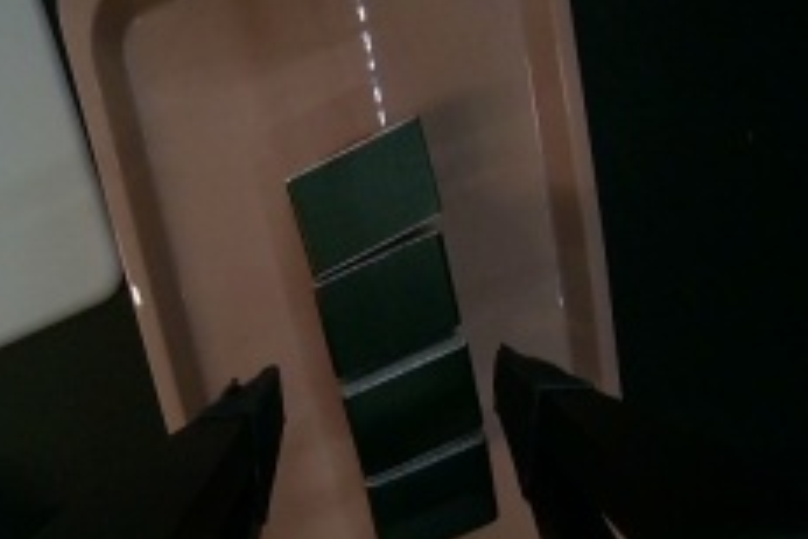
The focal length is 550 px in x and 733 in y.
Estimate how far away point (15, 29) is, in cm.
16.6
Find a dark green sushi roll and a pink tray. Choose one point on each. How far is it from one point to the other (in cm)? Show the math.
Dark green sushi roll: at (390, 295), depth ≈ 15.0 cm
Pink tray: at (194, 295), depth ≈ 18.4 cm
Gap across the image ≈ 6.4 cm
Depth gap = 18.4 - 15.0 = 3.4 cm
Total distance = √(gap across the image² + depth gap²) = √(6.4² + 3.4²) = 7.2 cm
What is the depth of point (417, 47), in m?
0.184
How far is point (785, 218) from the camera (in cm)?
21.4
